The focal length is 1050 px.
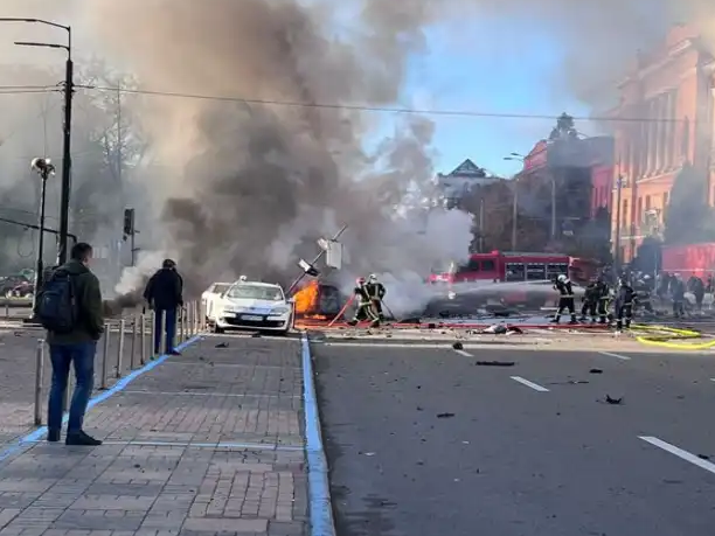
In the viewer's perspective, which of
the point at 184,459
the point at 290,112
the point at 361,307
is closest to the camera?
the point at 184,459

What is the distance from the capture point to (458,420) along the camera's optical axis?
10.4 meters

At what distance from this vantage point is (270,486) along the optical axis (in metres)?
6.61

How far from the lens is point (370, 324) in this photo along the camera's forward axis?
28.9m

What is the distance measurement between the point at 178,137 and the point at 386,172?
720 centimetres

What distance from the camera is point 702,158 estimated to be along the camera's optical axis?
4915 centimetres

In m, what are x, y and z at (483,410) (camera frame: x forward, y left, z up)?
(11.31, -1.36, -1.54)

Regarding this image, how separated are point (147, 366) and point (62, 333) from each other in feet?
24.2

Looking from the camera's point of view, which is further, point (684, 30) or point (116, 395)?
point (684, 30)

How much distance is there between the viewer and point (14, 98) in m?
49.1

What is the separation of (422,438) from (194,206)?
1000 inches

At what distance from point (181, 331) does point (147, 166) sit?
2702 centimetres

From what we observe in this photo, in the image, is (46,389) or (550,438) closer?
(550,438)

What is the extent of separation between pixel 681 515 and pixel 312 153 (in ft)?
94.6

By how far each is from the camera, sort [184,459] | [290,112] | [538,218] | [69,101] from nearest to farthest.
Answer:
[184,459] < [69,101] < [290,112] < [538,218]

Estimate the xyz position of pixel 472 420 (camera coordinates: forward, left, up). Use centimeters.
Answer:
(1044, -115, -152)

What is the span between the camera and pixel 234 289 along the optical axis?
2467 centimetres

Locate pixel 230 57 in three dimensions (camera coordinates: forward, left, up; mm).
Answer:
(33021, 3975, 6597)

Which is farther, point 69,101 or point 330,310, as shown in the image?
point 330,310

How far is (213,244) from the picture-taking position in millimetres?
33740

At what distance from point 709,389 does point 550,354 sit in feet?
21.3

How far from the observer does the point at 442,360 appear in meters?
18.3

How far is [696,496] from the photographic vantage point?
6.82 metres
